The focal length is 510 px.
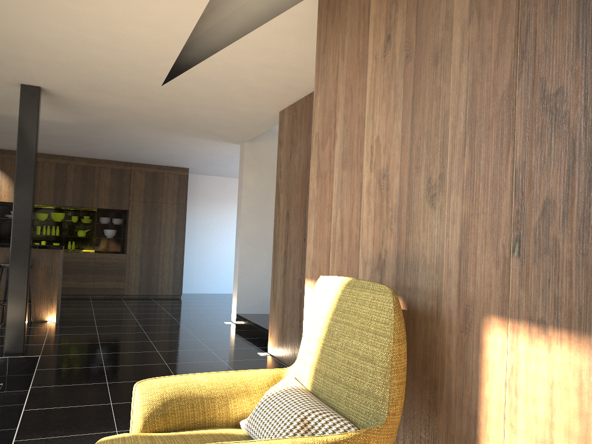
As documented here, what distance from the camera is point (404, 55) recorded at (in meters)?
2.10

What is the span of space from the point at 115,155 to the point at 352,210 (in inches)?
313

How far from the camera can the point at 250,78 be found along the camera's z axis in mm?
4626

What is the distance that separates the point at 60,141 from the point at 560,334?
840 centimetres

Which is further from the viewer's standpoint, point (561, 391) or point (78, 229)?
point (78, 229)

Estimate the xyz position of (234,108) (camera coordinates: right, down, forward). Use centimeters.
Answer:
(-69, -134, 572)

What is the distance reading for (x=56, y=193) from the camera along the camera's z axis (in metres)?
9.68

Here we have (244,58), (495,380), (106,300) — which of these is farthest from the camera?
(106,300)

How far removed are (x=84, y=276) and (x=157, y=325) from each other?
3482mm

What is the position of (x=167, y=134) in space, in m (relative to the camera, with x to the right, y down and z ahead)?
(-1.83, -1.35, 7.34)

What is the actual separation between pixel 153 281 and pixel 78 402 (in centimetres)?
679

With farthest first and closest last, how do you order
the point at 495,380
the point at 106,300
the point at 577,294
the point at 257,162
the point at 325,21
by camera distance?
the point at 106,300 → the point at 257,162 → the point at 325,21 → the point at 495,380 → the point at 577,294

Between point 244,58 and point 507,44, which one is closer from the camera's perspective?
point 507,44

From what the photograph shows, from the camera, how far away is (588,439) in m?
1.27

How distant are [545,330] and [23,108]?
17.3 ft

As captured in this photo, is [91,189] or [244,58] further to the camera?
[91,189]

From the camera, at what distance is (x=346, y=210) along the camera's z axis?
2490 mm

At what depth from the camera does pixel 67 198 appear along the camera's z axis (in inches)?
384

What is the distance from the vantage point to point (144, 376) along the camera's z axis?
4.48m

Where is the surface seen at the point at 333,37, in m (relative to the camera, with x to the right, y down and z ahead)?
(0.20, -1.02, 2.72)

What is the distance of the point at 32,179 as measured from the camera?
5163 millimetres

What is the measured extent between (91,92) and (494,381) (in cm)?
501

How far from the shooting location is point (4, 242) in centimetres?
1004
